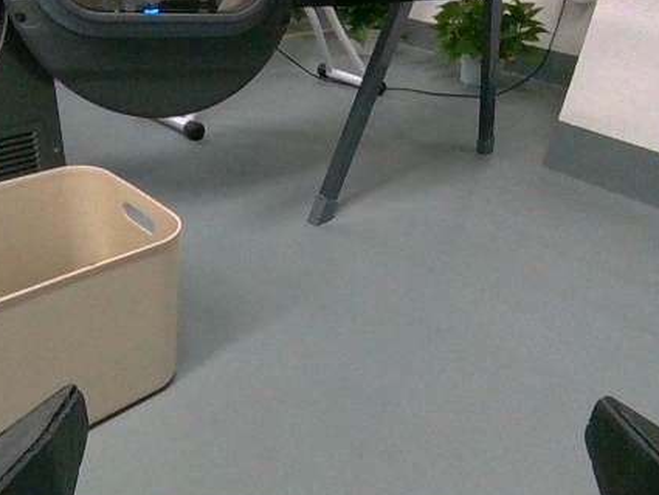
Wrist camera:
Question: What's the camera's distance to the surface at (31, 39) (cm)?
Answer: 97.7

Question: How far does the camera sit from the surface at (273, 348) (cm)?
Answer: 94.8

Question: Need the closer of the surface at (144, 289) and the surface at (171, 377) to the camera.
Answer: surface at (144, 289)

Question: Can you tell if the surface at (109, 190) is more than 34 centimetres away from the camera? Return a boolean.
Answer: True

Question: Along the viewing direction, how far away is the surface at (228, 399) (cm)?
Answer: 83.4

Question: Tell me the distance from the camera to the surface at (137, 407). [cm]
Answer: 79.7

